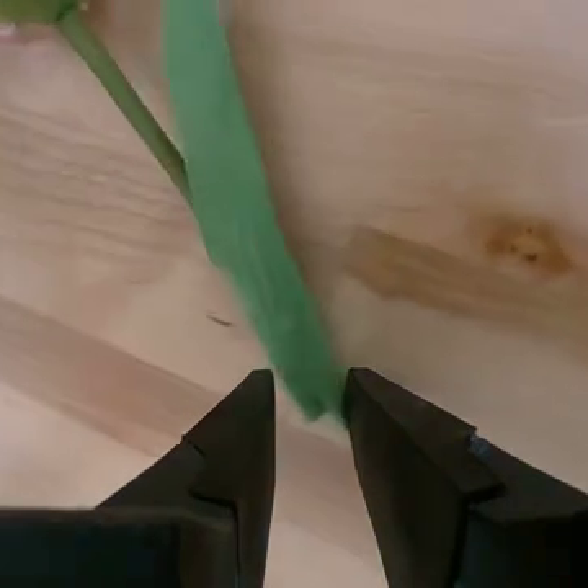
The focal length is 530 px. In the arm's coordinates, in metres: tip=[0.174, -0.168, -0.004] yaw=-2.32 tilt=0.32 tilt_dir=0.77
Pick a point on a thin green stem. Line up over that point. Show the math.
Thin green stem: at (79, 33)
Spot straight below the gripper: (317, 378)
Gap right in the image ≈ -0.051 m
Gap up in the image ≈ 0.070 m
Image right, in the arm's axes = (cos(yaw), sin(yaw)) = (cos(-2.32), sin(-2.32)) = (-0.681, -0.732)
Image up, in the arm's axes = (-sin(yaw), cos(yaw)) = (0.732, -0.681)
Move = gap right × image right + gap up × image up = -0.051 × (-0.681, -0.732) + 0.070 × (0.732, -0.681) = (0.086, -0.010) m
Target = tip + move = (0.174, -0.168) + (0.086, -0.010) = (0.260, -0.178) m
Distance to move = √(0.086² + (-0.010)²) = 0.087 m
Lined up already (within 0.02 m)? 0.087 ≥ 0.02, so no
